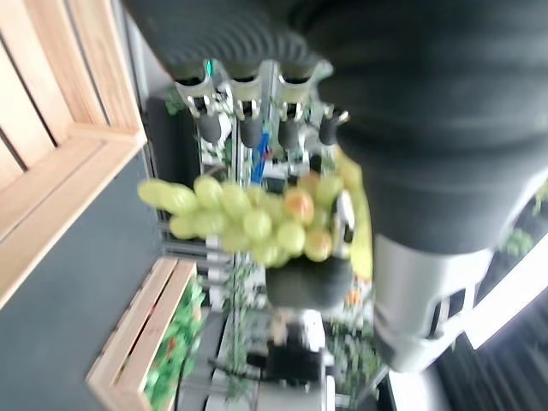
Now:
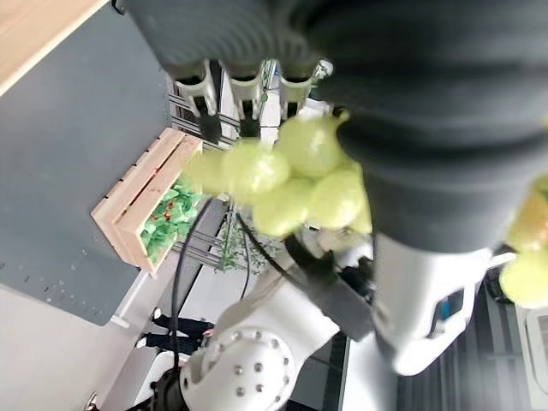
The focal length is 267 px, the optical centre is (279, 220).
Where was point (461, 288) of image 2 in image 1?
on the gripper
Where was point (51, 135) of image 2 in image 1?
[46, 306]
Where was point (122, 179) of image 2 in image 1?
[116, 327]
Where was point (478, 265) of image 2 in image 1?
on the gripper
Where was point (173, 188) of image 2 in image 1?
[172, 322]
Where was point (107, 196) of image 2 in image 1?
[102, 352]
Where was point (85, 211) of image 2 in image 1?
[79, 376]
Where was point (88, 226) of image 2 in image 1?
[84, 395]
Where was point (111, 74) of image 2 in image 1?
[105, 229]
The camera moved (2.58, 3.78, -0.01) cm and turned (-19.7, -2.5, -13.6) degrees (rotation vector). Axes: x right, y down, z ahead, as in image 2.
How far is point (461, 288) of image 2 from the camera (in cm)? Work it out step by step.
Match in image 1: it moves with the camera, so can't triangulate
Estimated depth: about 7.5 cm
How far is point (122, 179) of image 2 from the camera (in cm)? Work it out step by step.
Match in image 1: (116, 327)
Lens distortion: small
Without the rotation = (116, 327) rotated by (19.7, 2.5, 13.6) degrees = (130, 193)
Disparity in y = 193 - 179 = 14 px
Pixels from centre = 193 - 220 = -27 px
Depth = (focal length * move down - pixels from centre * move ahead) / disparity = (267 * 3.78 - (-27) * (-0.01)) / 14 = (1009.26 - 0.27) / 14 = 1008.99 / 14 = 72.1 cm
